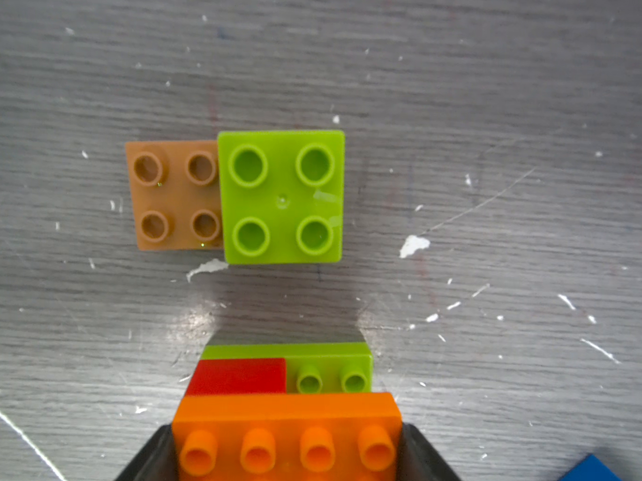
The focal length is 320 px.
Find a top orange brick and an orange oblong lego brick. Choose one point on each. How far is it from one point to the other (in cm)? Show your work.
Top orange brick: at (173, 169), depth ≈ 9.3 cm
Orange oblong lego brick: at (292, 452), depth ≈ 8.6 cm
Difference in the image plane ≈ 8.2 cm
Depth difference = 9.3 - 8.6 = 0.7 cm
Straight-line distance = √(difference in the image plane² + depth difference²) = √(8.2² + 0.7²) = 8.2 cm
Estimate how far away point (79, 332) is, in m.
0.118
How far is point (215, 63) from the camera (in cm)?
9.7
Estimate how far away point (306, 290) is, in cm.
11.5
